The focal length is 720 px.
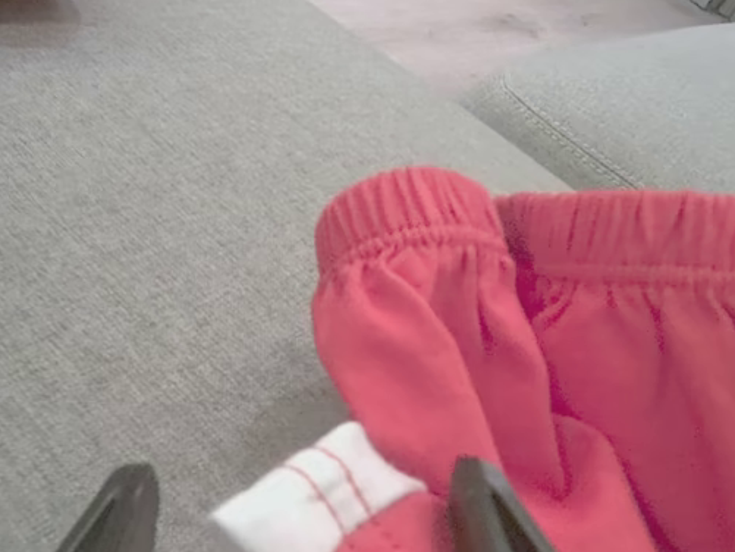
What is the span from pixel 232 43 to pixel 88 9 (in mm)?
57

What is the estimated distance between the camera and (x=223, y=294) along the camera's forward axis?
0.18m

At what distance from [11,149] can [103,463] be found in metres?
0.10

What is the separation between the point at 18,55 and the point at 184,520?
17.3 centimetres

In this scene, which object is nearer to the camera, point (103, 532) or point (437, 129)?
point (103, 532)

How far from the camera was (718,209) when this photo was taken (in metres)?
0.14

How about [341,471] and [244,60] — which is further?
[244,60]

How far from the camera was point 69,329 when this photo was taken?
0.510ft

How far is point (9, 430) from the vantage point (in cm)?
13.1

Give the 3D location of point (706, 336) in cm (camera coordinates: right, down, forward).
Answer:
(5.9, 1.1, 13.3)

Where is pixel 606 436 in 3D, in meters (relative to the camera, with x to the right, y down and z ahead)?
(0.046, 0.031, 0.141)

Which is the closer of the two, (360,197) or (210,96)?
(360,197)

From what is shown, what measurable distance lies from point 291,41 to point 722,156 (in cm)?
33.7

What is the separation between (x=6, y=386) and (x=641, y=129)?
0.49m

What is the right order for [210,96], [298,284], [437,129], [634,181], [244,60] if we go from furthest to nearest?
[634,181] > [437,129] > [244,60] > [210,96] > [298,284]

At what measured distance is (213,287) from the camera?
7.21 inches

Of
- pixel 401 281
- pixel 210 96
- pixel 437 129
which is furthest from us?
pixel 437 129

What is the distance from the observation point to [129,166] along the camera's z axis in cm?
21.0

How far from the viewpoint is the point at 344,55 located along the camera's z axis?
0.36 meters

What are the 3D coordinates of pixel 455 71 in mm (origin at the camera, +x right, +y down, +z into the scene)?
(171, -400, 1589)

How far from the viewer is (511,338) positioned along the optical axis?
140 millimetres

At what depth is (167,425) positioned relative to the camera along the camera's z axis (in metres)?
0.14
